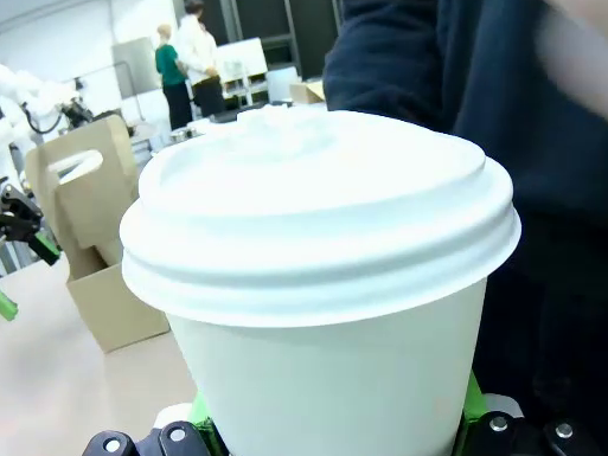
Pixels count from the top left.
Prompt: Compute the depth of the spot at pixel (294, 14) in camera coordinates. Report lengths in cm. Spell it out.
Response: six hundred centimetres

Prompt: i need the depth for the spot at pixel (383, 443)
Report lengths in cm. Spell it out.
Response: eight centimetres

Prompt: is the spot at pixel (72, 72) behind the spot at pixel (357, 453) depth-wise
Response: yes

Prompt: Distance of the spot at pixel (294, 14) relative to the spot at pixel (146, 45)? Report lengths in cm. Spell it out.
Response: two hundred twenty-two centimetres

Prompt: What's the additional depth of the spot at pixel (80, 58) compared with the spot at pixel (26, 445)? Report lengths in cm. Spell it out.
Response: four hundred eighty-two centimetres

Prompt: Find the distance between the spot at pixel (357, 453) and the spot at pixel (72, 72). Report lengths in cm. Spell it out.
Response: six hundred thirty-seven centimetres

